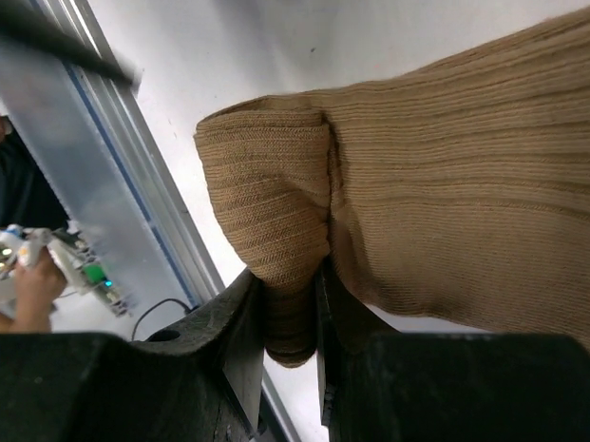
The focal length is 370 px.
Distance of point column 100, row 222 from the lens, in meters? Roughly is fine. roughly 0.50 meters
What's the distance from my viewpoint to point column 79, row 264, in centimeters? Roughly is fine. roughly 79 centimeters
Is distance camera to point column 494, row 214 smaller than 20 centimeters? yes
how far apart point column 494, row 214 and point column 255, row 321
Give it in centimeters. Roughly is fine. roughly 6 centimeters
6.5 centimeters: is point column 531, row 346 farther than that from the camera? no
